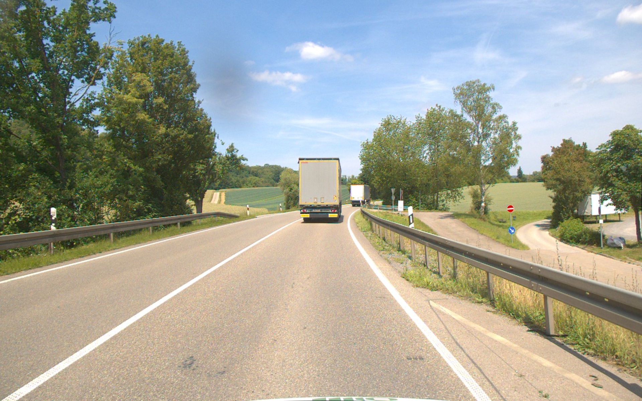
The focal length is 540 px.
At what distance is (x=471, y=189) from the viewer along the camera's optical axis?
245 ft

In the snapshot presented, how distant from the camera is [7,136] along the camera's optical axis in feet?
66.3

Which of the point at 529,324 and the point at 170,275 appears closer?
the point at 529,324

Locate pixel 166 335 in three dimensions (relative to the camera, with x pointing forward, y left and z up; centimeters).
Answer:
(610, 180, -149)

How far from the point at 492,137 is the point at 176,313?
59.6m

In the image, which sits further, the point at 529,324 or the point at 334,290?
the point at 334,290

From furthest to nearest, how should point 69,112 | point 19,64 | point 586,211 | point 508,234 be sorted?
point 586,211 → point 508,234 → point 69,112 → point 19,64

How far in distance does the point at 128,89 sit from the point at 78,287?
20946 mm

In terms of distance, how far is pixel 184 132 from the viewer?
30.7 m

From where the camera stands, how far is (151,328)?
21.2 feet

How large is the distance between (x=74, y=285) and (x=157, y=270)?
222 cm

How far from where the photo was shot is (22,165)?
21.8 metres

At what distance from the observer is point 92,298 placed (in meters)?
8.57

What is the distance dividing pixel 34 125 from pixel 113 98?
11595 mm

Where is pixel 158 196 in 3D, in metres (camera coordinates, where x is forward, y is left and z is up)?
(30.84, 9.59, 0.02)

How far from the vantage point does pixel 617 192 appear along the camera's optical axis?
38476mm

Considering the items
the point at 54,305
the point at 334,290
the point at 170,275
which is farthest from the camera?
the point at 170,275

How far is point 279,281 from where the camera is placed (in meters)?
10.1

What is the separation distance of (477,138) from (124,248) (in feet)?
167

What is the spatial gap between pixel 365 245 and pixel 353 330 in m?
12.0

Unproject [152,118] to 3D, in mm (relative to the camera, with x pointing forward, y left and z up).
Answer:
(31211, 10024, 4342)

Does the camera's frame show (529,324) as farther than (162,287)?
No

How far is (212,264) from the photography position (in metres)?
12.8
